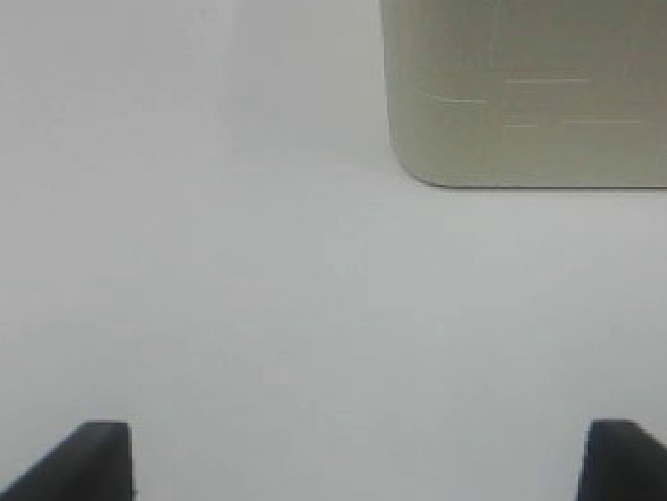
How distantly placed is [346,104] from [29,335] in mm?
182

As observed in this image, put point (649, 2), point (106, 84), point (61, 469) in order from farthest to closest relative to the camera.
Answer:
point (106, 84)
point (649, 2)
point (61, 469)

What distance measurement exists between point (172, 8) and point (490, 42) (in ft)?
0.696

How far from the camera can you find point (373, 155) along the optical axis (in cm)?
43.8

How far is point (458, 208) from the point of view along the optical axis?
0.420 m

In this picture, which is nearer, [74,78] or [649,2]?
[649,2]

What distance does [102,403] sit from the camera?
1.188ft

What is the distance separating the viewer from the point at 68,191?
0.422 m

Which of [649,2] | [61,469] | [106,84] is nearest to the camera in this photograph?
[61,469]

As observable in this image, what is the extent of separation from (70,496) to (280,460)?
0.255 metres

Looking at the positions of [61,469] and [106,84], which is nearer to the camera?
[61,469]

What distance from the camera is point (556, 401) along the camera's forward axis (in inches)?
14.05

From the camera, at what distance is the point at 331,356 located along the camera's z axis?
1.220ft

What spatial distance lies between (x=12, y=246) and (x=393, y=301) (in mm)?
162

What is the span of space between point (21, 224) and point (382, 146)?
0.164 meters

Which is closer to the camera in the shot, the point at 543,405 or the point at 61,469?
the point at 61,469

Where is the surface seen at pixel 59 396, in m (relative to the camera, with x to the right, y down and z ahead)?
(-0.103, 0.055, 0.359)

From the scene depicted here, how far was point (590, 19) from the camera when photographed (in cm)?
34.4

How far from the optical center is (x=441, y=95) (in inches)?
14.95

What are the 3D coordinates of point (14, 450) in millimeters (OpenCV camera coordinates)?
(-115, 72, 345)

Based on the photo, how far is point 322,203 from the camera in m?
0.419

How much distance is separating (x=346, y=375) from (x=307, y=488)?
1.90 inches

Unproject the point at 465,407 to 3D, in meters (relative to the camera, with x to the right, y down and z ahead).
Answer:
(0.050, 0.059, 0.356)
